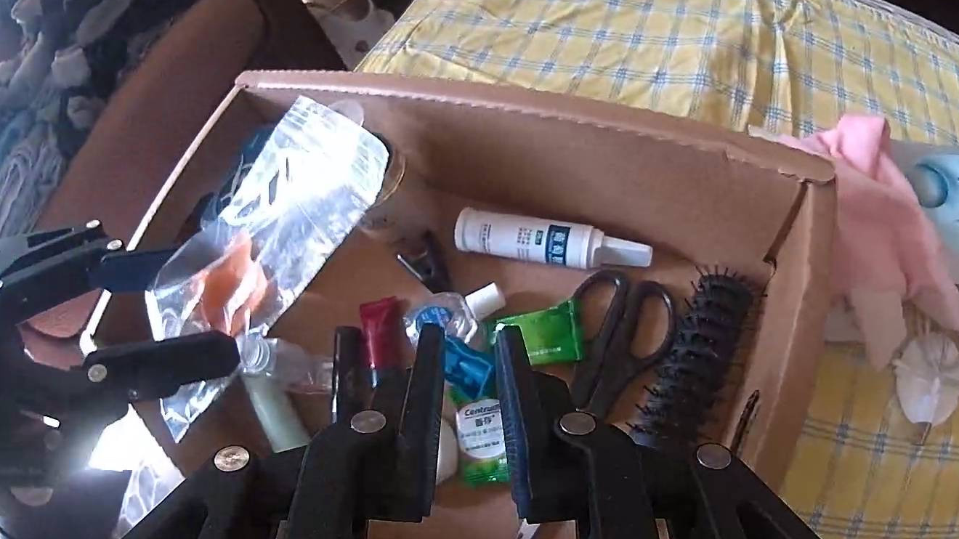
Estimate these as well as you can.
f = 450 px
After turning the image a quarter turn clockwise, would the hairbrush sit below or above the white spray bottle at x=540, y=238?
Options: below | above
below
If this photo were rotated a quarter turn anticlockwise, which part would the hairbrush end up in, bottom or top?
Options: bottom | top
top
